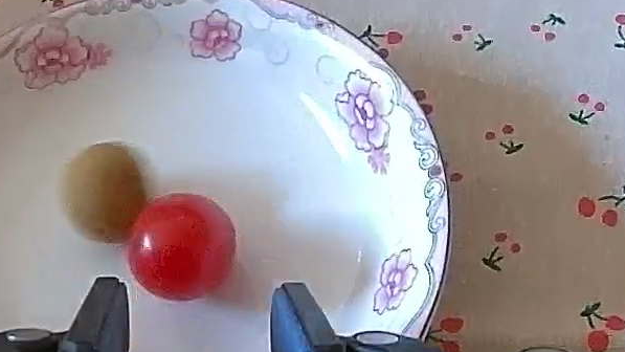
Question: If the white flower-rimmed plate located at (249, 102) marks the destination, how far should the red tomato located at (179, 253) travel left/right, up/down and forward/back as the camera sees it? In centimetres, please. No need to be exact. Use signs: + is left and up and forward.
Answer: [-2, +4, +5]

Question: Please say whether the red tomato located at (179, 253) is too wide for gripper fingers that open to 6.6 cm. True or false?
Answer: false

Question: in this photo, which way does the brown round fruit located at (104, 187) have to slide to end up at the white flower-rimmed plate located at (249, 102): right or left?
Answer: right

